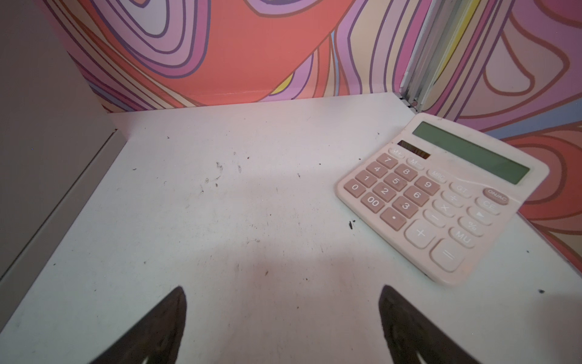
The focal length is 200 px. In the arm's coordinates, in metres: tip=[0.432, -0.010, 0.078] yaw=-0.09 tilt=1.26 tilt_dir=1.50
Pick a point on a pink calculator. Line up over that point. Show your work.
Pink calculator: at (441, 195)
Where the gripper would land: (280, 333)
Error right in the image ~ 0.151 m
Error up in the image ~ 0.094 m
Image right, in the arm's axes = (cos(yaw), sin(yaw)) = (cos(-0.09), sin(-0.09)) = (0.996, -0.090)
Image up, in the arm's axes = (-sin(yaw), cos(yaw)) = (0.090, 0.996)
Move = error right * image right + error up * image up = 0.151 * (0.996, -0.090) + 0.094 * (0.090, 0.996) = (0.159, 0.080) m
Goal = tip + move = (0.432, -0.010) + (0.159, 0.080) = (0.591, 0.070) m
Length of the move = sqrt(0.159**2 + 0.080**2) = 0.178 m
Lined up before the move (within 0.02 m)? 0.178 >= 0.02, so no
